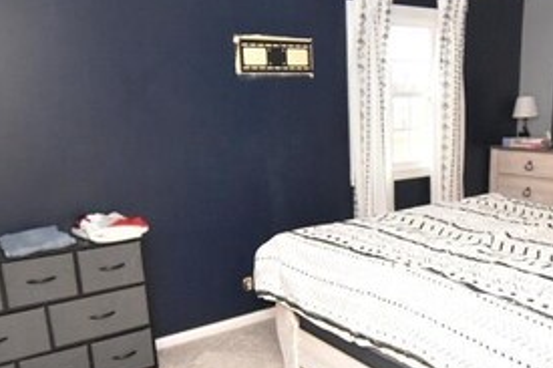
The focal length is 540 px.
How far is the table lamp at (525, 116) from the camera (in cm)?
458.2
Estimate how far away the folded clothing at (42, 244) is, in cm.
261.1
